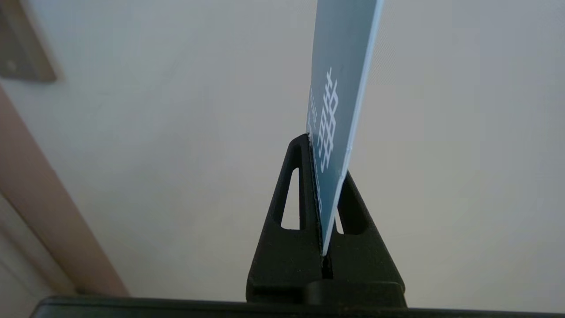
> Quick sanity check: the point at (x=453, y=117) more than 10 cm out from the camera? Return a boolean.
True
> Quick sanity check: the point at (x=68, y=110) more than 71 cm out from the camera? Return a boolean.
False
> Quick sanity check: the point at (x=221, y=43) more than 70 cm out from the camera? Return a boolean.
False
> Quick sanity check: the point at (x=39, y=270) more than 60 cm out from the camera? Return a boolean.
True
